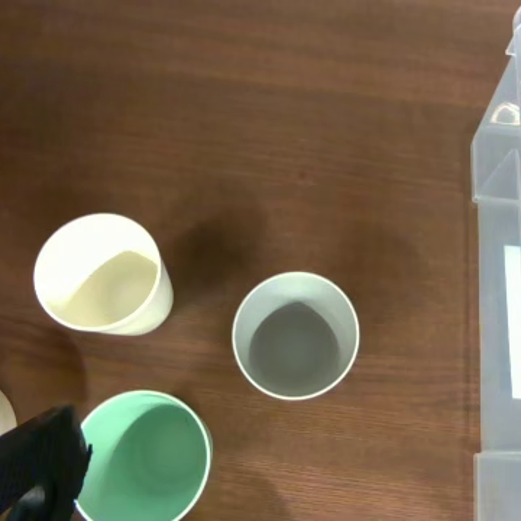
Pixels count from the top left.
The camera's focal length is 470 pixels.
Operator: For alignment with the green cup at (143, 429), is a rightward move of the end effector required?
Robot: Nope
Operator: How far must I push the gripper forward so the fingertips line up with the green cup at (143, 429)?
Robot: 17.4 centimetres
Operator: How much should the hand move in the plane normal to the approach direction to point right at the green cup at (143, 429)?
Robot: Left 12.1 centimetres; down 18.0 centimetres
